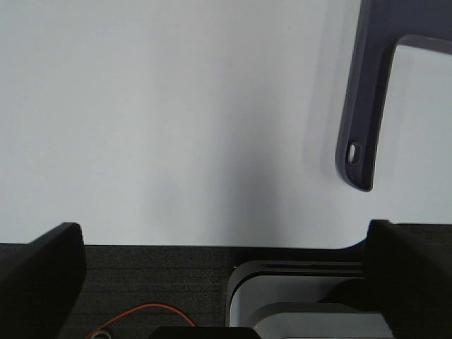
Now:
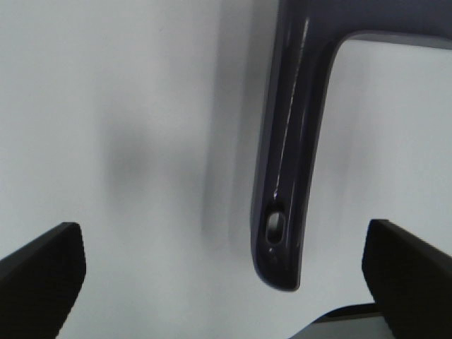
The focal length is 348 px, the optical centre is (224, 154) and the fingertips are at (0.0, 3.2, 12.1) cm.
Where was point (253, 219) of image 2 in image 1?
[340, 149]
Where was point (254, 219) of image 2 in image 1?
[342, 148]
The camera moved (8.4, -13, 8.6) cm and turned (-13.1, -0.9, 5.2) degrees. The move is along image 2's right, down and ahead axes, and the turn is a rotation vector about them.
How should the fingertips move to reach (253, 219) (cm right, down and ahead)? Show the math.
Match in image 1: (340, 149)
Lens distortion: small
With the camera's turn undone = (340, 149) rotated by (13.1, 0.9, -5.2) degrees = (345, 56)
Parallax in y = 56 - 219 = -163 px
Pixels from centre = 56 - 154 = -98 px
Depth = (focal length * move down - pixels from centre * move ahead) / parallax = (348 * (-13) - (-98) * 8.6) / (-163) = (-4524 - (-842.8)) / (-163) = -3681.2 / (-163) = 22.6 cm
Right of the camera = (x - centre x) * depth / focal length = (253 - 224) * 22.6 / 348 = 1.9 cm
Down from the camera = (y - centre y) * depth / focal length = (219 - 154) * 22.6 / 348 = 4.2 cm
From the fingertips = (right, down, depth) - fingertips = (1.9, 4.2, 22.6) - (0.0, 3.2, 12.1) = (1.9, 1.0, 10.5) cm
Would the fingertips close on that exact spot? no
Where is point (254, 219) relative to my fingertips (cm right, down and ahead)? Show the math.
Match in image 1: (342, 148)
Lens distortion: small
With the camera's turn undone = (342, 148) rotated by (13.1, 0.9, -5.2) degrees = (348, 55)
Parallax in y = 55 - 219 = -164 px
Pixels from centre = 55 - 154 = -99 px
Depth = (focal length * move down - pixels from centre * move ahead) / parallax = (348 * (-13) - (-99) * 8.6) / (-164) = (-4524 - (-851.4)) / (-164) = -3672.6 / (-164) = 22.4 cm
Right of the camera = (x - centre x) * depth / focal length = (254 - 224) * 22.4 / 348 = 1.9 cm
Down from the camera = (y - centre y) * depth / focal length = (219 - 154) * 22.4 / 348 = 4.2 cm
From the fingertips = (right, down, depth) - fingertips = (1.9, 4.2, 22.4) - (0.0, 3.2, 12.1) = (1.9, 1.0, 10.3) cm
Would the fingertips close on that exact spot? no
